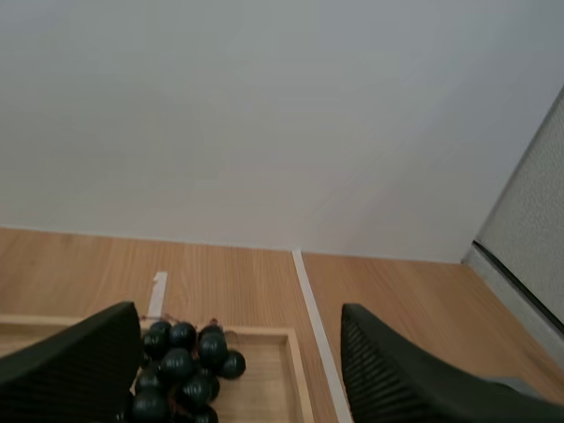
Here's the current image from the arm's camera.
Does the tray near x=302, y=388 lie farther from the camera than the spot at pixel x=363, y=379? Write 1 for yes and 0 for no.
1
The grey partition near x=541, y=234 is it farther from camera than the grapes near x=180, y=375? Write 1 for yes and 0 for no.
1
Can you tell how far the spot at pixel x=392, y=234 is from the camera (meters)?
about 0.496 meters
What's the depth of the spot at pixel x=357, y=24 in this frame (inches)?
about 13.6 inches
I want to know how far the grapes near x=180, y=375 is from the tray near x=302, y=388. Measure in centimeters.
about 10.0 centimeters
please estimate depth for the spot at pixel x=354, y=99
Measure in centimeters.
about 38.7 centimeters
